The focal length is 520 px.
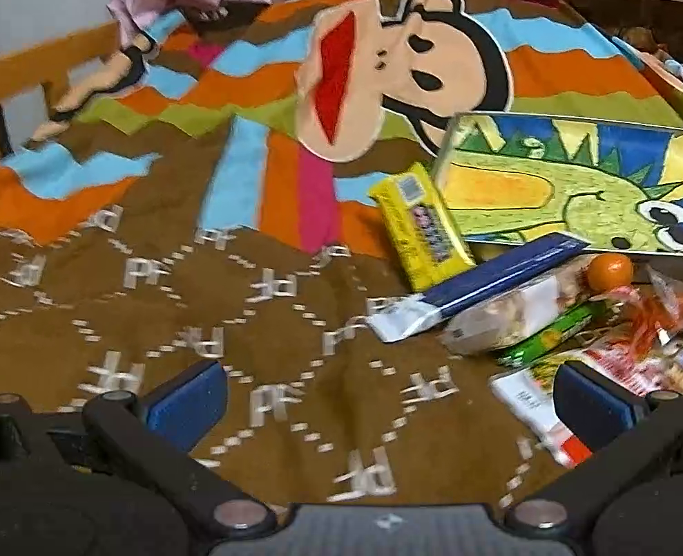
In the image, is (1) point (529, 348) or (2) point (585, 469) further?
(1) point (529, 348)

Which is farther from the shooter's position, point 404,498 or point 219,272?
point 219,272

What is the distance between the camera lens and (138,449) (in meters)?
0.08

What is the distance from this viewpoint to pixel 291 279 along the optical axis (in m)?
0.37

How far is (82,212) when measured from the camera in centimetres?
39.9

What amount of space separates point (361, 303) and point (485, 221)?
0.567ft

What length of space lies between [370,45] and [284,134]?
7.80 inches

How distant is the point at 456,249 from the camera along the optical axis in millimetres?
386

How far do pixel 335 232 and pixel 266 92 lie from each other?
0.837 feet

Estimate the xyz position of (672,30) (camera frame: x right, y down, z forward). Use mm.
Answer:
(673, -505, 801)

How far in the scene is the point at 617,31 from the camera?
2.302ft

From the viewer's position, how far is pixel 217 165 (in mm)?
462

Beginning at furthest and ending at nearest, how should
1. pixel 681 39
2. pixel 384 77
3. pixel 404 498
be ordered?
1. pixel 681 39
2. pixel 384 77
3. pixel 404 498

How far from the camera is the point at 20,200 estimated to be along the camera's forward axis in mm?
419

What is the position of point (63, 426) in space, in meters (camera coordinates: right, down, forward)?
(-0.055, 0.029, 0.087)

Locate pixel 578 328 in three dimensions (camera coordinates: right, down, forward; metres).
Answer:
(0.162, 0.037, 0.326)

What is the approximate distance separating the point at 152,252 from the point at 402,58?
1.436 ft

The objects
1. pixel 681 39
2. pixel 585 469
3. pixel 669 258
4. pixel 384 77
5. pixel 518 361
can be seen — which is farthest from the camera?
pixel 681 39

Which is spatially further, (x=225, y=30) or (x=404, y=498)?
(x=225, y=30)

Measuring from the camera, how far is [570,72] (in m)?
0.59

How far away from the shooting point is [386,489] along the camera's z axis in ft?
0.76

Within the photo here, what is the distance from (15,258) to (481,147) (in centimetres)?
49.6

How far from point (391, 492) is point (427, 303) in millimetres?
145
